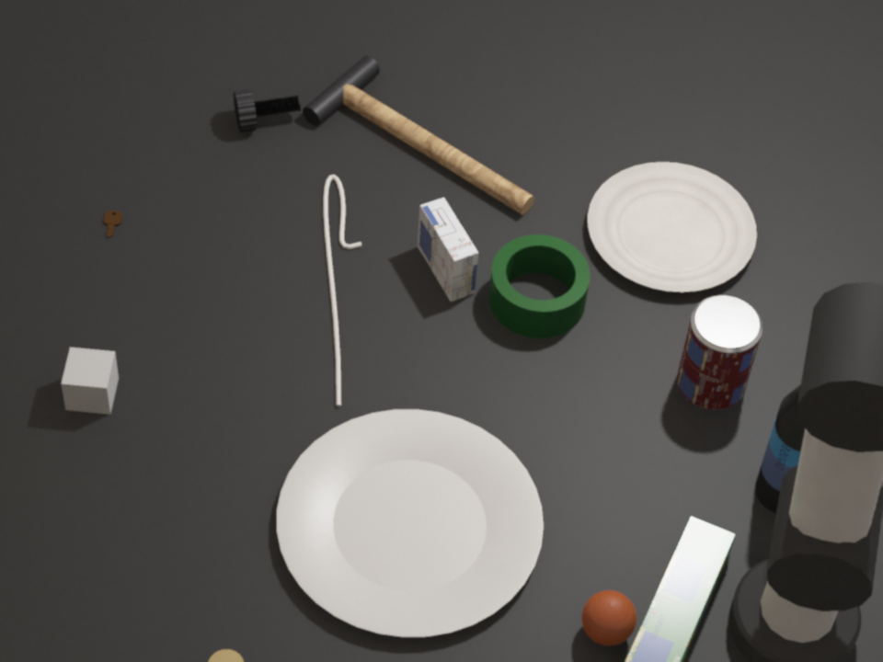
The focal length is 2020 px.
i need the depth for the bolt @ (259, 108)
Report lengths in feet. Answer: It's about 7.6 feet away.
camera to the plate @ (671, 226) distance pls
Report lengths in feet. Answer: It's roughly 7.5 feet from the lens.
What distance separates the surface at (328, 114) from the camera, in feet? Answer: About 7.7 feet.
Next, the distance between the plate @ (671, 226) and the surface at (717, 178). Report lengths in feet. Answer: roughly 0.3 feet
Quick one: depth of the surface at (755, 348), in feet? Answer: About 6.8 feet from the camera.
